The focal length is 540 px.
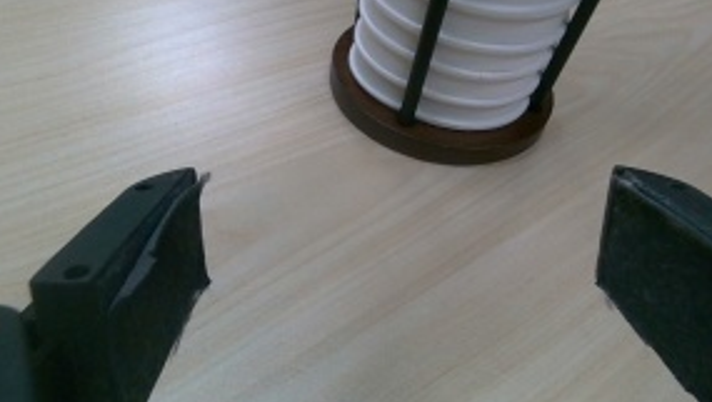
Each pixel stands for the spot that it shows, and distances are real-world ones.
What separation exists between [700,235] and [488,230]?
0.135m

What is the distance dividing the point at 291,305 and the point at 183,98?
0.366 feet

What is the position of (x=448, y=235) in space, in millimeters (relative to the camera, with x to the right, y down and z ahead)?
(35, 13, 205)

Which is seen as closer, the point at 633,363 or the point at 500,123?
the point at 633,363

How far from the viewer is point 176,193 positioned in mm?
88

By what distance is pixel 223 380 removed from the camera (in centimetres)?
15.8

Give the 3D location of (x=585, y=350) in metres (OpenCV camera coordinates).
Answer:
(0.075, 0.049, 0.182)

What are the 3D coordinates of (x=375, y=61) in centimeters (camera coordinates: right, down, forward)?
(0.8, -5.8, 22.1)

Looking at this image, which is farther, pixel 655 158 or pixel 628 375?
pixel 655 158

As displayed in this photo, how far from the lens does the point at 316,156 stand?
0.223 metres

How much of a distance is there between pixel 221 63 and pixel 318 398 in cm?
16.3

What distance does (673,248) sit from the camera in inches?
3.12

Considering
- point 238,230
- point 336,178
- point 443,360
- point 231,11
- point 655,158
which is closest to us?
point 443,360

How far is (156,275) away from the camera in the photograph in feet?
0.253

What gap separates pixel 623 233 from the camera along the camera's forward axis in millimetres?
91

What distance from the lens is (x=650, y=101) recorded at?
11.19 inches

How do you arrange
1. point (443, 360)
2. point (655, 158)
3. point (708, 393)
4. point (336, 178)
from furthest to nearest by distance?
point (655, 158) → point (336, 178) → point (443, 360) → point (708, 393)

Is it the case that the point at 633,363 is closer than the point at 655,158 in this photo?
Yes

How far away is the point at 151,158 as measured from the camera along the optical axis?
0.684ft

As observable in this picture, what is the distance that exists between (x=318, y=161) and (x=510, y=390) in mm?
110

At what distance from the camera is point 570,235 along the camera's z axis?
21.4 cm

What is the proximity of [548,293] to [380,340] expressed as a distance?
0.211 ft

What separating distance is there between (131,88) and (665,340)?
0.723 feet
